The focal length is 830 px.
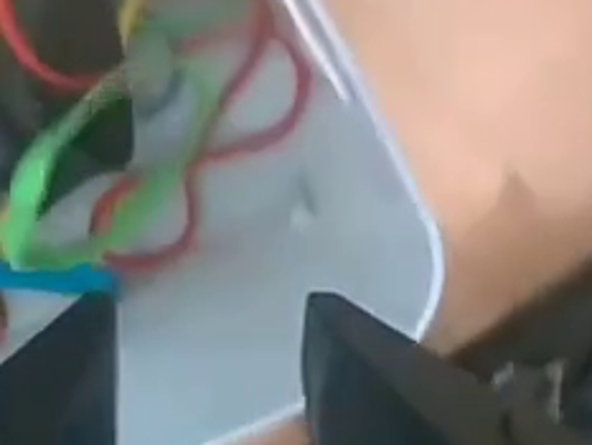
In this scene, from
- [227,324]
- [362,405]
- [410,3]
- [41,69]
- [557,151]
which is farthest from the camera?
[557,151]

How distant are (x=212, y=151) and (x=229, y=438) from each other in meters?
0.08

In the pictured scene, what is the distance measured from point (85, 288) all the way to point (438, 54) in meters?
0.11

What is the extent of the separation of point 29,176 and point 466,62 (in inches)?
4.40

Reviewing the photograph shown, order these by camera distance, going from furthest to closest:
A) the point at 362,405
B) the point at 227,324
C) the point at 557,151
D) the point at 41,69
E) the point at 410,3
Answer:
the point at 557,151
the point at 410,3
the point at 227,324
the point at 41,69
the point at 362,405

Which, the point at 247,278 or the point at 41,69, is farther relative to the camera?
the point at 247,278

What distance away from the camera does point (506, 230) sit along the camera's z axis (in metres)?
0.24

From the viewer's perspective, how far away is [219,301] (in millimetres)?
195

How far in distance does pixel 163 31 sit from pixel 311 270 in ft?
0.22

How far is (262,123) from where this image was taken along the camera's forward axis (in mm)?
212

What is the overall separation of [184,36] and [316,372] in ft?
0.39

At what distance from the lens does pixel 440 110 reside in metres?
0.22

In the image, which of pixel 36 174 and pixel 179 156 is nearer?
pixel 36 174

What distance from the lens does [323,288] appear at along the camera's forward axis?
0.17 metres

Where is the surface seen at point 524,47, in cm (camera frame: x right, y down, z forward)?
(5.4, -4.3, 21.4)

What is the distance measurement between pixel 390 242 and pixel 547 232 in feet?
0.30

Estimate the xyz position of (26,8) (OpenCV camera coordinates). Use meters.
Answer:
(-0.055, -0.044, 0.162)

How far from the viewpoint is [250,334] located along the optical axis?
0.18 meters

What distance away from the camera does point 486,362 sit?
0.24 meters

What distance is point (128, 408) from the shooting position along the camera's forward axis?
0.18 metres

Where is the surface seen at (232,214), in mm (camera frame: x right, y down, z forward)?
(-18, -2, 221)

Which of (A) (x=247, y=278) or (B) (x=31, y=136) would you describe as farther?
(A) (x=247, y=278)

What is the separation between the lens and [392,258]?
0.518 feet
